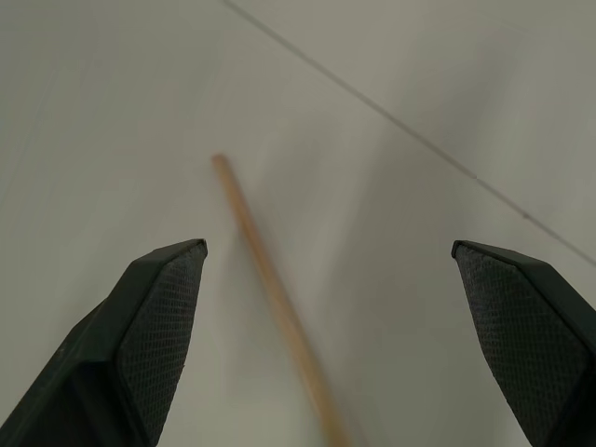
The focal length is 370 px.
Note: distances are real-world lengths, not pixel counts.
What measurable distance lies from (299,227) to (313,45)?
0.087 m

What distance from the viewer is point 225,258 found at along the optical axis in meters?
0.139

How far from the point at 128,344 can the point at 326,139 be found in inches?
4.77

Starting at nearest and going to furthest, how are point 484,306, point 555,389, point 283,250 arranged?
point 555,389
point 484,306
point 283,250

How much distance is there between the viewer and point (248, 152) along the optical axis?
0.151 m

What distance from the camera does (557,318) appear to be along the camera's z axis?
2.50 inches

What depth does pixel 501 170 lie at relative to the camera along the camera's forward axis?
0.559ft

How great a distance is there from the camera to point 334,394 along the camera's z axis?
0.439ft

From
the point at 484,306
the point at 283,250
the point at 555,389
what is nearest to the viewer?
the point at 555,389

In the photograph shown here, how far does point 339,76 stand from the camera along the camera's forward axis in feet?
0.549

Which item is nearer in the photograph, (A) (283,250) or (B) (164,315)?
(B) (164,315)

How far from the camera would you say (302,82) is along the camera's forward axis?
0.537 feet

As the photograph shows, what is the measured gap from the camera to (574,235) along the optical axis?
0.557 feet

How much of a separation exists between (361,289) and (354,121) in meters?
0.074

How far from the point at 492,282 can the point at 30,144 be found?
162mm

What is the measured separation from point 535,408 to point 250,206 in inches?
4.27

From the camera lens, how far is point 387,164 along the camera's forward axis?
0.162 metres

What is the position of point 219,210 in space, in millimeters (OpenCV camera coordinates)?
(-30, -6, 143)

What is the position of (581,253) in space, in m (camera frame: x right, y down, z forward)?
(0.132, 0.012, 0.169)

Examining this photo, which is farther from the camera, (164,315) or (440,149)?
(440,149)

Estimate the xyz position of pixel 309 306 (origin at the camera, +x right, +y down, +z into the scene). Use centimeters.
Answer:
(0.5, 3.0, 14.0)

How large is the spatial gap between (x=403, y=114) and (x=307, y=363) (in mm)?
116

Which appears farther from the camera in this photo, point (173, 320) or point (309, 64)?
point (309, 64)
